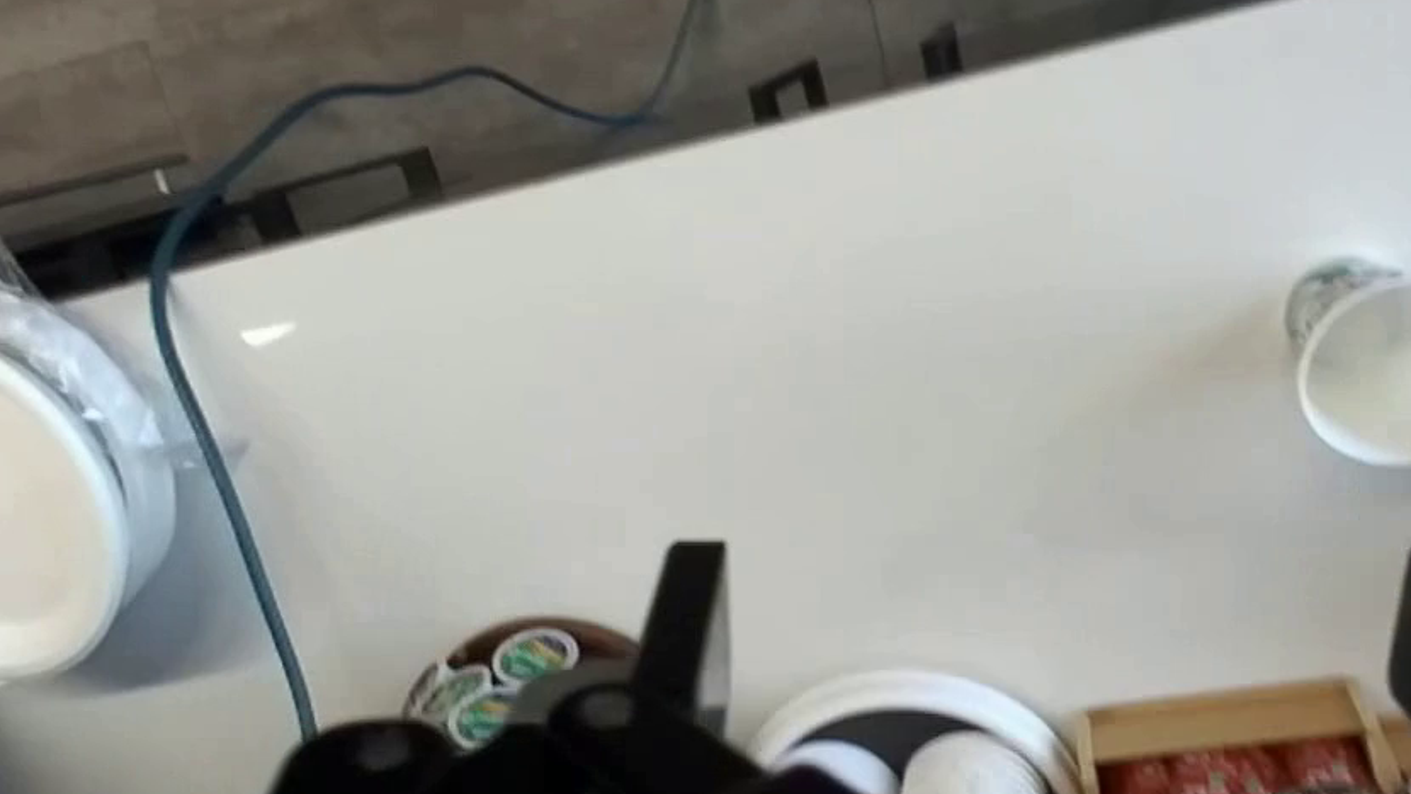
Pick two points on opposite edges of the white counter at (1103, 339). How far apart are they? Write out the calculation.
True size ≈ 37.9 cm
Edge pixels: (1035, 64), (1190, 690)
Size in the image = √((1190 - 1035)² + (690 - 64)²) = 645 px
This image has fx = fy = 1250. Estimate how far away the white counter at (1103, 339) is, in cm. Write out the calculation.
Depth = focal length · true size / size in the image = 1250 · 37.9 / 645 = 73.4 cm
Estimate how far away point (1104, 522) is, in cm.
72.2
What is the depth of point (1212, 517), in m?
0.711
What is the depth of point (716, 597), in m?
0.144
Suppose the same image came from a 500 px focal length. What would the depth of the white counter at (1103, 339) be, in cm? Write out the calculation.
Depth = focal length · true size / size in the image = 500 · 37.9 / 645 = 29.4 cm
